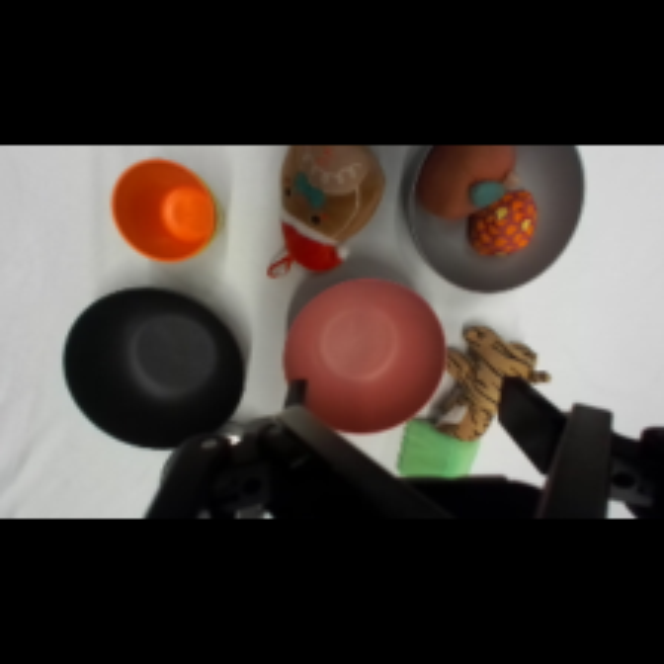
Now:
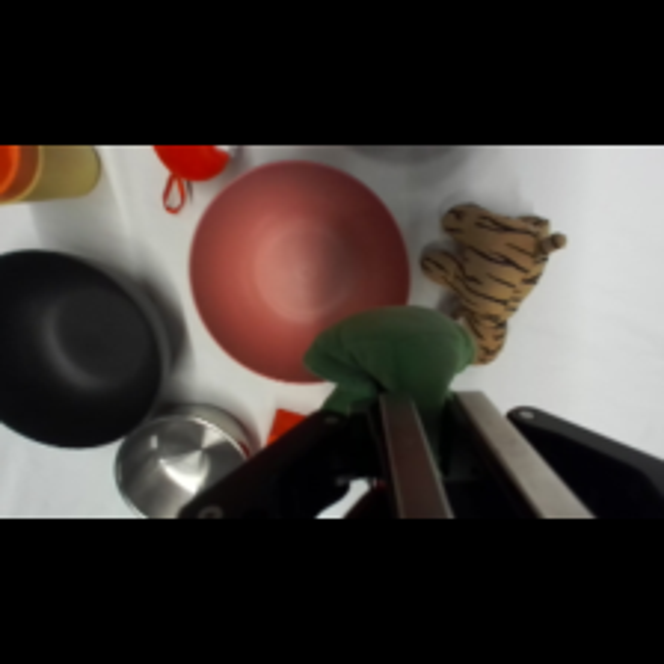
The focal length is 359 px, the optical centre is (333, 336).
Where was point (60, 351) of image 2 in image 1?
[137, 359]
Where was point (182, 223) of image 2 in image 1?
[276, 286]
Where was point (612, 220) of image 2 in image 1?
[569, 356]
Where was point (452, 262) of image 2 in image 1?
[466, 364]
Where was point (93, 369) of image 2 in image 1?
[160, 378]
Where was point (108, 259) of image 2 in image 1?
[204, 295]
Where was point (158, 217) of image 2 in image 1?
[256, 276]
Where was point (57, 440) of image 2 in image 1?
[129, 438]
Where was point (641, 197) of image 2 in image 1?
[590, 346]
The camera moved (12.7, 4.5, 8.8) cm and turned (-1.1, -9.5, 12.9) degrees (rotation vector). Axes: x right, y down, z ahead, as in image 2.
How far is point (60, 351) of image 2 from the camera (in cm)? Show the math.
Same point in image 1: (137, 359)
Lens distortion: small
Without the rotation = (137, 359) rotated by (1.1, 9.5, -12.9) degrees = (217, 384)
Parallax in x = 217 - 60 = 157 px
Pixels from centre = 217 - 333 = -116 px
Depth = (focal length * move right - pixels from centre * move ahead) / parallax = (359 * 12.7 - (-116) * 8.8) / 157 = (4559.3 - (-1020.8)) / 157 = 5580.1 / 157 = 35.5 cm
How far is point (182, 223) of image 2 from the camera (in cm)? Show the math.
Same point in image 1: (276, 286)
Lens distortion: small
Without the rotation = (276, 286) rotated by (1.1, 9.5, -12.9) degrees = (325, 287)
Parallax in x = 325 - 182 = 143 px
Pixels from centre = 325 - 333 = -8 px
Depth = (focal length * move right - pixels from centre * move ahead) / parallax = (359 * 12.7 - (-8) * 8.8) / 143 = (4559.3 - (-70.4)) / 143 = 4629.7 / 143 = 32.4 cm
